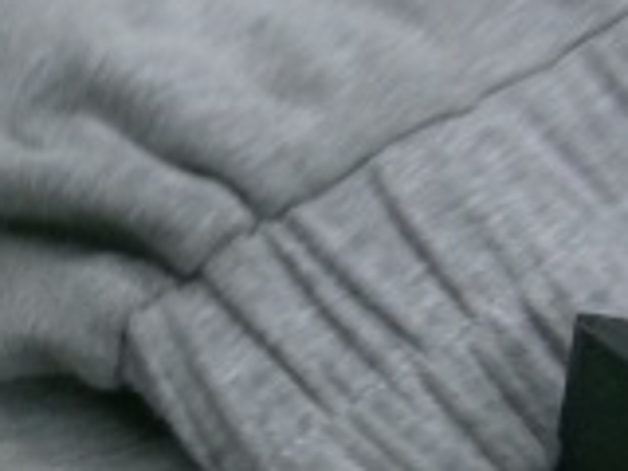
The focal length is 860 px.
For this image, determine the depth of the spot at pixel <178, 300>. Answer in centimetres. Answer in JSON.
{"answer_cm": 9.3}
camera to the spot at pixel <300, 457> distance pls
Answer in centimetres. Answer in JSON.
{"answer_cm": 8.9}
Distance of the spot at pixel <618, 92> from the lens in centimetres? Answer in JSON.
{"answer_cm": 13.6}
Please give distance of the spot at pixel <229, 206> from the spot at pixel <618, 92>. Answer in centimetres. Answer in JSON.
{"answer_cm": 6.9}
